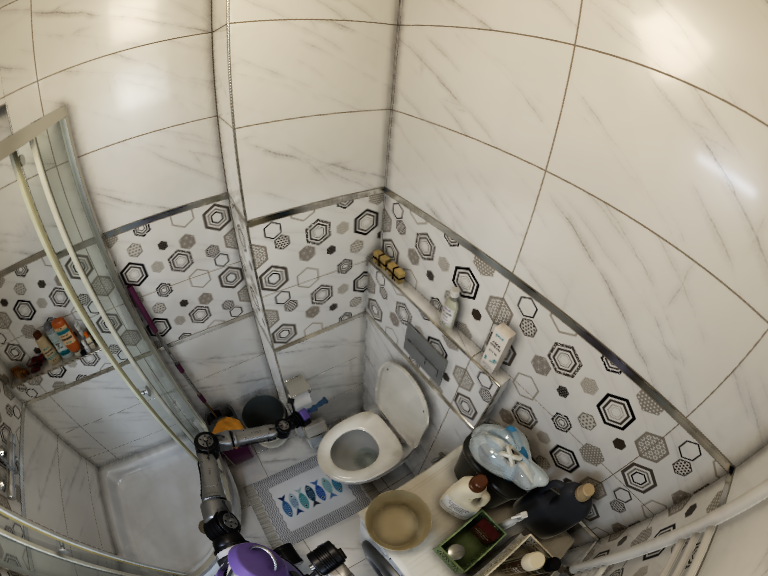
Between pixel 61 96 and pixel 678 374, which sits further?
pixel 61 96

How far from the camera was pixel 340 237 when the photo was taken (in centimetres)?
127.1

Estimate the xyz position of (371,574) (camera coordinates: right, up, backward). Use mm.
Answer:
(-67, -1541, -1375)

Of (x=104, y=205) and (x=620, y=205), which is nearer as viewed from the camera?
(x=620, y=205)

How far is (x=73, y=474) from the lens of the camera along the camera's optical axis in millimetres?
1101

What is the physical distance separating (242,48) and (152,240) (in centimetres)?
77.6

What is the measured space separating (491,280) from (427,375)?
55.3 cm

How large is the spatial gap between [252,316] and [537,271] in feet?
4.28

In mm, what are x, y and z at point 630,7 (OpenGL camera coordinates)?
(459, 522, -356)

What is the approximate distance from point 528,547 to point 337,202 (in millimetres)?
1315

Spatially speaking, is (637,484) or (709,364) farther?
(637,484)

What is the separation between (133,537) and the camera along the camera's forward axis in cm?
120.8

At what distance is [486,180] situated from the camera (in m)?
0.84

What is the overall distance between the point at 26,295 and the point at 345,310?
1471 millimetres

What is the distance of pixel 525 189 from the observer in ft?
2.47

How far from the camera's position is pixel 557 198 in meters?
0.69

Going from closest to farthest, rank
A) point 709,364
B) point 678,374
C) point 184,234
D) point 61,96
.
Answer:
point 709,364 < point 678,374 < point 61,96 < point 184,234

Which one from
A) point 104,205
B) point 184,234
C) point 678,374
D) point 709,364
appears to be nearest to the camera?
point 709,364

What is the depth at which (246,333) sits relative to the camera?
63.62 inches

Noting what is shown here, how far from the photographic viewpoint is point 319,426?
1864mm

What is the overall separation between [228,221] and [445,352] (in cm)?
96.8

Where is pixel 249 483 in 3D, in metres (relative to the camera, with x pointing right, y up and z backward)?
(-0.815, -1.185, -1.716)

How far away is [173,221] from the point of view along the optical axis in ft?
3.56
